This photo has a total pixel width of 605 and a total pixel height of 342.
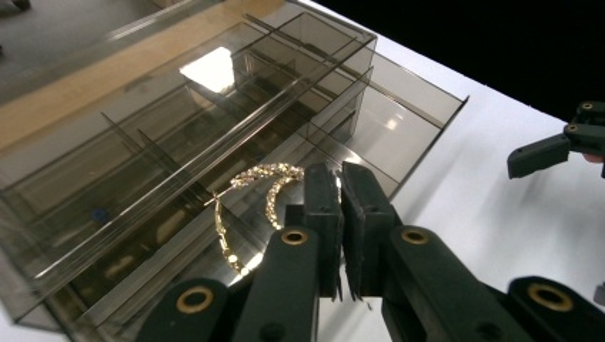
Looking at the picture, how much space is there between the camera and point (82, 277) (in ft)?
0.40

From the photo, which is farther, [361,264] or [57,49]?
[57,49]

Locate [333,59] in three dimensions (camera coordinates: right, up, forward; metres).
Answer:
(0.020, 0.072, 0.199)

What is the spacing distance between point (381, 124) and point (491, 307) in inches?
10.75

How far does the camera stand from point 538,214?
259 mm

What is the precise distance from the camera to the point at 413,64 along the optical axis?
1.209ft

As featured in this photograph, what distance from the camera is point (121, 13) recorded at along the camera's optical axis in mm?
1511

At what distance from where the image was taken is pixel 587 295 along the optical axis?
0.22m

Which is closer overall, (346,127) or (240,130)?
(240,130)

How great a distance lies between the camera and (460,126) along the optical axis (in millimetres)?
314

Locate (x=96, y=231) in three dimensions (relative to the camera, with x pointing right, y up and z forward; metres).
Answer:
(-0.084, -0.025, 0.126)

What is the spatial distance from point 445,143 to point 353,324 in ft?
0.63

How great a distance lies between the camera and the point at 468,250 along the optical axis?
9.38 inches

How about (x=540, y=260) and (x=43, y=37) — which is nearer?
(x=540, y=260)

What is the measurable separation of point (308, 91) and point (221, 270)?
0.13 m

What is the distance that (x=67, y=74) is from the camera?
204 millimetres

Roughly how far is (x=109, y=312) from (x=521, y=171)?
27.5cm

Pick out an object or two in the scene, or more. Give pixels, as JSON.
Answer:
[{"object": "gold chain bracelet", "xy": [263, 175]}]
